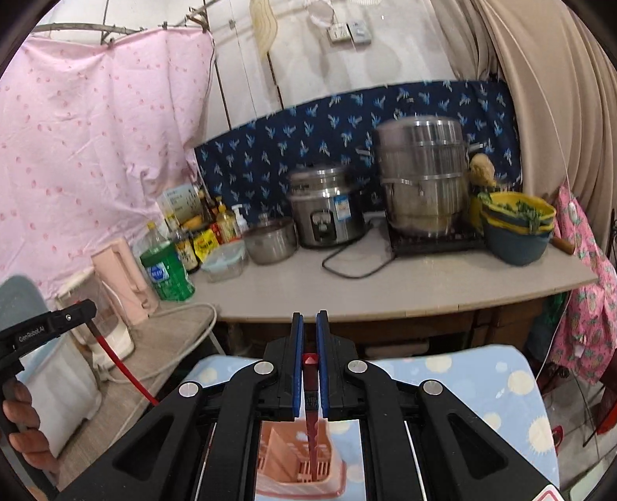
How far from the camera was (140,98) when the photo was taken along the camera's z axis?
66.1 centimetres

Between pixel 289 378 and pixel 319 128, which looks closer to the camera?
pixel 289 378

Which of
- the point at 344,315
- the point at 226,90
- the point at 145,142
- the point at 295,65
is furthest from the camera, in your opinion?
the point at 226,90

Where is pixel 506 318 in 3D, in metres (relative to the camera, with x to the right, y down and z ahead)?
(0.571, 0.190, 0.506)

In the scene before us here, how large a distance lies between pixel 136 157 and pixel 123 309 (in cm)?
60.1

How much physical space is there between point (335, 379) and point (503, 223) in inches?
23.67

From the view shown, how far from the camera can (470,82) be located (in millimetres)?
612

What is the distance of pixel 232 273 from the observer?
2.449ft

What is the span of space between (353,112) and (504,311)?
85.1 centimetres

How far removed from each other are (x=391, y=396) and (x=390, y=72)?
113.5cm

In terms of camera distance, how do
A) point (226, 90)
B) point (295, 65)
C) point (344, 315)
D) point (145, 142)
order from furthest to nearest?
1. point (226, 90)
2. point (295, 65)
3. point (145, 142)
4. point (344, 315)

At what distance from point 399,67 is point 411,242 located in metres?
0.79

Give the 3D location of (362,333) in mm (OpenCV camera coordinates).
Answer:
(133, 202, 561)

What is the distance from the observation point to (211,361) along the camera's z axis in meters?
0.48

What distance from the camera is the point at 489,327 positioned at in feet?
1.81

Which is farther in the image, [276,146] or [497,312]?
[276,146]

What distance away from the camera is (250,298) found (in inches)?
24.61

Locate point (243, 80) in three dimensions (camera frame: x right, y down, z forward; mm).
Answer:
(-314, -821, 930)

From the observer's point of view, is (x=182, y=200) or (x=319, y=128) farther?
(x=182, y=200)

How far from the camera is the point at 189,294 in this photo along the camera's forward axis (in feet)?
2.29

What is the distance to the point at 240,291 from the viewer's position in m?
0.67

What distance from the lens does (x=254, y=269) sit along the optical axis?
786 mm

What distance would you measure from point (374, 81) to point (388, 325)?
95.1 cm
